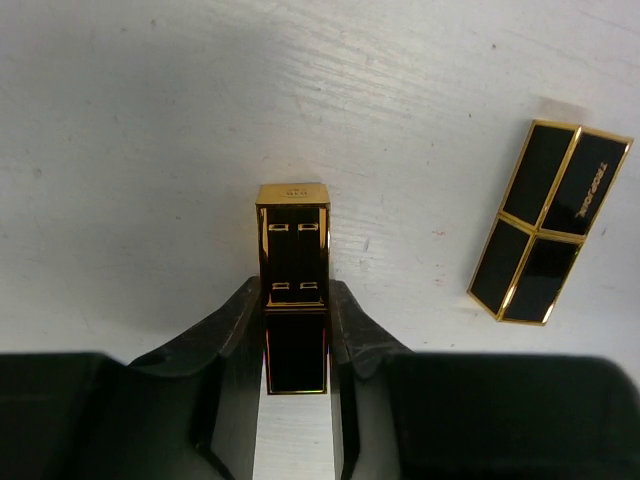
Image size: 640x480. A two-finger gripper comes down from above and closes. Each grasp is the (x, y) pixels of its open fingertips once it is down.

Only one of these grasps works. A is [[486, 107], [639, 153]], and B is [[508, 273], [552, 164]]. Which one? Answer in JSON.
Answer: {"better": "A", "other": "too_narrow"}

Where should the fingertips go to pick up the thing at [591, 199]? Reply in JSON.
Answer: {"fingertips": [[456, 208], [603, 214]]}

